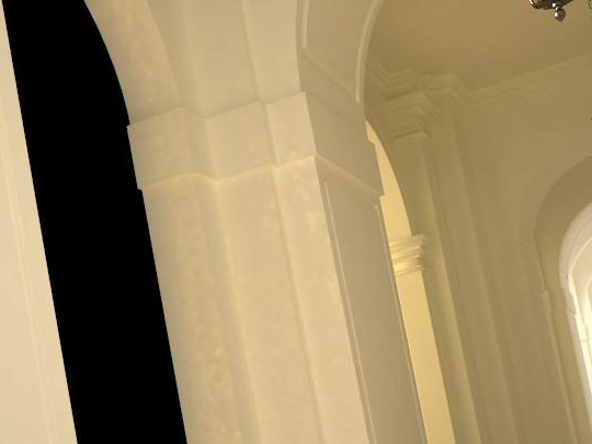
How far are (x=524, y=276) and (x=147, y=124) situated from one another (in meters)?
8.97

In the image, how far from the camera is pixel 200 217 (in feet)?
20.9

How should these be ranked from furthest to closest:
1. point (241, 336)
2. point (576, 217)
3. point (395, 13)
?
point (576, 217)
point (395, 13)
point (241, 336)

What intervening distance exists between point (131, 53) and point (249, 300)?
1.80 meters

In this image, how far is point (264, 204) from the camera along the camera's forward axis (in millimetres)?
6531

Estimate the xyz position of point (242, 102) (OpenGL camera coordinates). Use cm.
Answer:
(-35, 78, -672)

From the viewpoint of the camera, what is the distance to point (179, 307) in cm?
632

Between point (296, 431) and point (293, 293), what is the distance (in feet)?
3.00

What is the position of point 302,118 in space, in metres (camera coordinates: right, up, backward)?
(0.04, 0.67, -6.60)

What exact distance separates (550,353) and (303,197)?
9.58 metres

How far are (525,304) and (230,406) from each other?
29.6ft

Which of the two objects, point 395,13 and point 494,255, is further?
point 494,255

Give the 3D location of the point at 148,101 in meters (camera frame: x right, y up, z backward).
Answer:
(-0.97, 0.78, -6.64)

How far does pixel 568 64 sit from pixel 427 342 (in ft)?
15.7

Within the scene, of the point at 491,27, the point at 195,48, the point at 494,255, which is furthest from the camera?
the point at 494,255

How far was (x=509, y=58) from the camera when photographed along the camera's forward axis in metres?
13.9

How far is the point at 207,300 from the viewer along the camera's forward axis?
6250mm

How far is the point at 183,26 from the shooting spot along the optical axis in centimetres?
695

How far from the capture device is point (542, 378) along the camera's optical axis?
1394 cm

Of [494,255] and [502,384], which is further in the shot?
[494,255]

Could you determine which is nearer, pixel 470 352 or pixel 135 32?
pixel 135 32

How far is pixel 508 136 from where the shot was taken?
48.4ft

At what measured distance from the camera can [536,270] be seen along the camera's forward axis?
15380 millimetres
